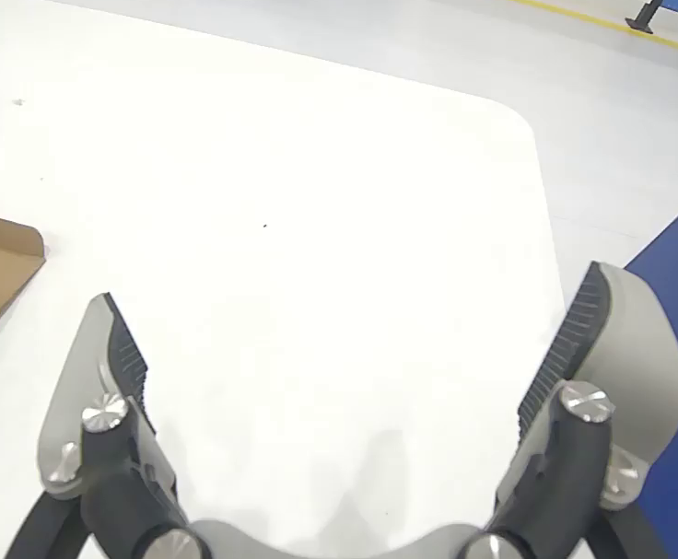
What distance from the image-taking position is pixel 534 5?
2615 mm

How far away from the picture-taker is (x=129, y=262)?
29.1 cm

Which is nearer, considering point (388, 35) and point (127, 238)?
point (127, 238)

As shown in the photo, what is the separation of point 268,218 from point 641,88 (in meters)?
2.599

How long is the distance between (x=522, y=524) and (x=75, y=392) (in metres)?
0.085

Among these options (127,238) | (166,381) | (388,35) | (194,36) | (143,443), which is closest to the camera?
(143,443)

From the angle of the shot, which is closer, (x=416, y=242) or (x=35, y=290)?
(x=35, y=290)

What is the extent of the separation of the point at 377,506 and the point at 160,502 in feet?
0.599

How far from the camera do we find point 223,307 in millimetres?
282

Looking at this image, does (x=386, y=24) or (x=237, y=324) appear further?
(x=386, y=24)

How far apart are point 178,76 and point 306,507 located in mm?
401

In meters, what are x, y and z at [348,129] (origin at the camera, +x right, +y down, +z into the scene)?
(0.016, -0.142, 0.413)

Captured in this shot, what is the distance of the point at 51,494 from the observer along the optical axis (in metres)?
0.078

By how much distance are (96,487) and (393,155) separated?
14.76 inches

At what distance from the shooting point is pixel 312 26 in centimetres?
209.0

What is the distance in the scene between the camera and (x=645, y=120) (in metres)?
1.997

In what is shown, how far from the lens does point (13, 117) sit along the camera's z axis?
0.358 m

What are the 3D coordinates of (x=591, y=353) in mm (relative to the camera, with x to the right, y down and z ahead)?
(50, 14, 86)

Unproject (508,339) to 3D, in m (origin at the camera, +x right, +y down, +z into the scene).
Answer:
(0.118, 0.040, 0.300)

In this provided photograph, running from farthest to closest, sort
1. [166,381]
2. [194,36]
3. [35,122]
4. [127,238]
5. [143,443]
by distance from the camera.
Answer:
1. [194,36]
2. [35,122]
3. [127,238]
4. [166,381]
5. [143,443]

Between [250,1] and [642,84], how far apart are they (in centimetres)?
203.2

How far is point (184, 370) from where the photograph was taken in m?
0.253

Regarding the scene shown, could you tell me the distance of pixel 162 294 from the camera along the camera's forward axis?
28.1 centimetres
